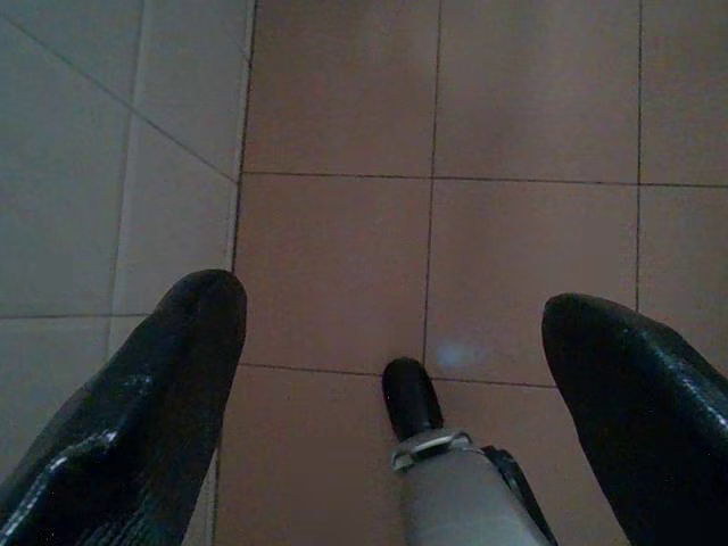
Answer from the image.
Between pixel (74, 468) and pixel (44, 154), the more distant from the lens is pixel (44, 154).
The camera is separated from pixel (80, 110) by 14.6 in.
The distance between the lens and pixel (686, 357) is 2.7 in.
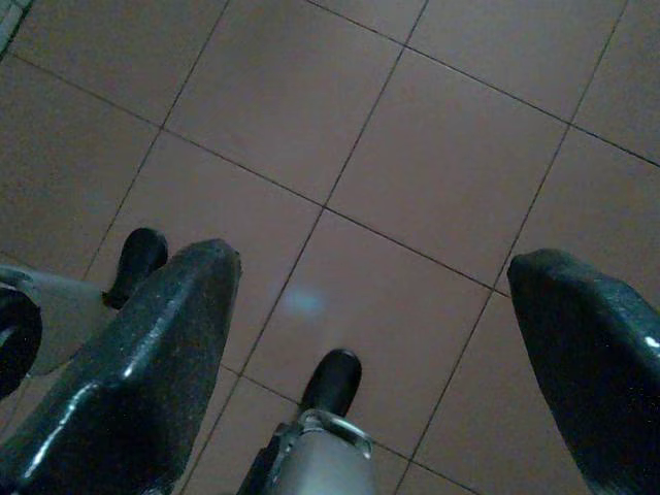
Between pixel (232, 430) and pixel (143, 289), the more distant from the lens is pixel (232, 430).
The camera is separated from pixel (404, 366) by 26.2 in.
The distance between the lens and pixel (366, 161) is 27.1 in.
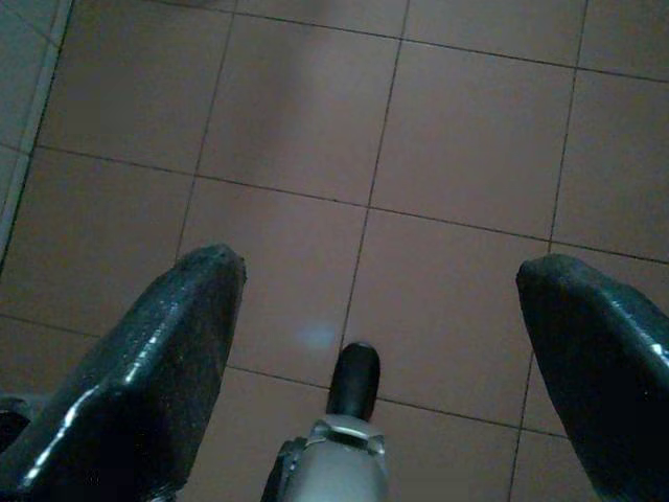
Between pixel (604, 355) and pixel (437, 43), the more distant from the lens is pixel (437, 43).
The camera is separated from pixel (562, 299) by 3.2 in.
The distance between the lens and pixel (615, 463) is 2.7 in.
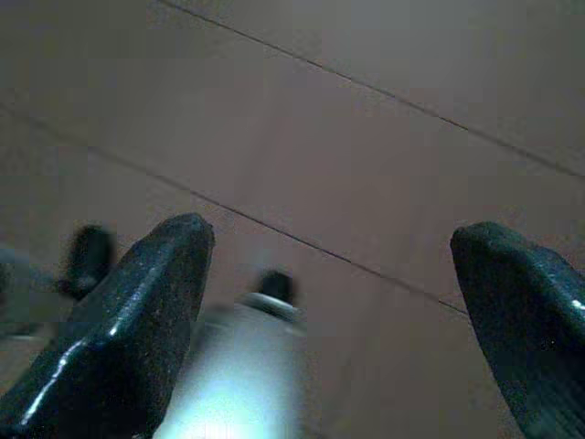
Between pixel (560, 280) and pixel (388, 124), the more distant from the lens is pixel (388, 124).
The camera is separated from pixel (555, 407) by 2.5 in.
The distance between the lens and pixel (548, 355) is 2.5 in.
